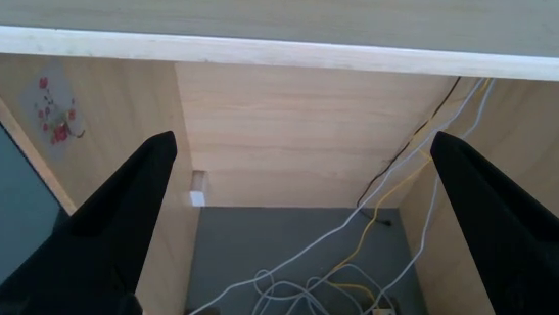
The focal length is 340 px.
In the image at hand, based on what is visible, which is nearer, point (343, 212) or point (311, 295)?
point (311, 295)

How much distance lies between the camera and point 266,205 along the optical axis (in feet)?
4.03

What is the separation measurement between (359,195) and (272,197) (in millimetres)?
307

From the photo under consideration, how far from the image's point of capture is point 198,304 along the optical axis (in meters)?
1.04

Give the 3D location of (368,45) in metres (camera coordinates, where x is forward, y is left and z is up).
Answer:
(0.186, -0.049, 0.061)

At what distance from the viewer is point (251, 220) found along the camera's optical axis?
120.1cm

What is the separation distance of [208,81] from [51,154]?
1.804ft

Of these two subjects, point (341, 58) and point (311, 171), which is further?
point (311, 171)

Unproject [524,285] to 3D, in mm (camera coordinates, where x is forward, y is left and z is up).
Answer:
(81, -58, -30)

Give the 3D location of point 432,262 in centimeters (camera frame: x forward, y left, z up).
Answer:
(104.0, -46.9, -32.1)

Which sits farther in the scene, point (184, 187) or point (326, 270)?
point (326, 270)

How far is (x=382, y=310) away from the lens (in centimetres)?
104.9

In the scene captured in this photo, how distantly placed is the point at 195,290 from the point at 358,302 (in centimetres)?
50.7

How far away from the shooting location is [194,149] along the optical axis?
1.00 metres

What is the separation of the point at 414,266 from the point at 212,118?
0.82 meters

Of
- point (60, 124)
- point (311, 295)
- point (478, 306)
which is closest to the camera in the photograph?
point (60, 124)

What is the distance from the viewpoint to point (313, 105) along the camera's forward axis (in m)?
0.90

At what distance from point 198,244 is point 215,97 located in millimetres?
538

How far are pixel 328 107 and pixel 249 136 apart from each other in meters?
0.24

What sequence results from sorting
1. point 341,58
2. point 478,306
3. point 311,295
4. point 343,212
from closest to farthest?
point 341,58 < point 478,306 < point 311,295 < point 343,212

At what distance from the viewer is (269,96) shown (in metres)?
0.87

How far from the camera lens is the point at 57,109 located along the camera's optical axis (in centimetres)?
32.8

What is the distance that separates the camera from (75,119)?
0.36 meters
